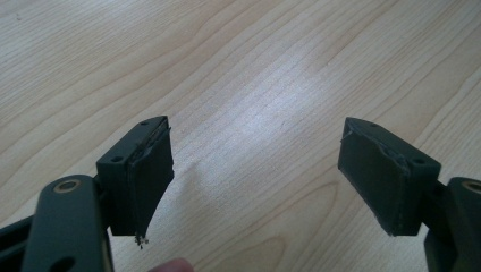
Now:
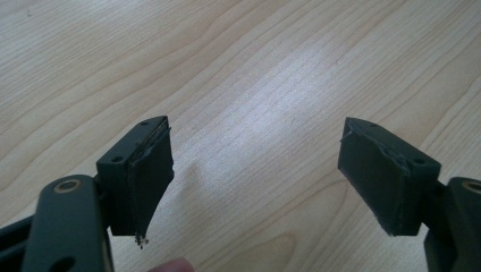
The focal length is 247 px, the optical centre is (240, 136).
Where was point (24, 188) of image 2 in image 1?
[12, 194]
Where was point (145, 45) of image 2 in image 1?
[135, 49]
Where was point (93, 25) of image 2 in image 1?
[83, 29]
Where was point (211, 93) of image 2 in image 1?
[201, 96]
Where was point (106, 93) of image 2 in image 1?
[95, 97]
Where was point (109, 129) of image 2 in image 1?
[99, 133]
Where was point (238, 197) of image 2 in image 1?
[228, 201]
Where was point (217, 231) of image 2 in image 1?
[206, 235]
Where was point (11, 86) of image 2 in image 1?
[0, 91]
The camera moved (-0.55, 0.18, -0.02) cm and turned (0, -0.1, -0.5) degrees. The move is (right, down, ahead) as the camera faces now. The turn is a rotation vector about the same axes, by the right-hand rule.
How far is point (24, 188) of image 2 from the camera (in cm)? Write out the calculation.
Match in image 1: (12, 194)
Lens distortion: small
With the camera's turn undone = (12, 194) rotated by (0, 0.1, 0.5) degrees = (12, 192)
Disparity in x = 12 - 24 = -12 px
Pixels from centre = 12 - 240 = -228 px
Depth = (focal length * move right - pixels from centre * move ahead) / disparity = (247 * (-0.55) - (-228) * (-0.02)) / (-12) = (-135.85 - 4.56) / (-12) = -140.41 / (-12) = 11.7 cm
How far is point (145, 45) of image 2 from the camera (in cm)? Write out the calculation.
Match in image 1: (135, 49)
Lens distortion: small
With the camera's turn undone = (135, 49) rotated by (0, 0.1, 0.5) degrees = (136, 48)
Disparity in x = 136 - 145 = -9 px, too small to triangulate
Estimated depth ≈ 15.5 cm
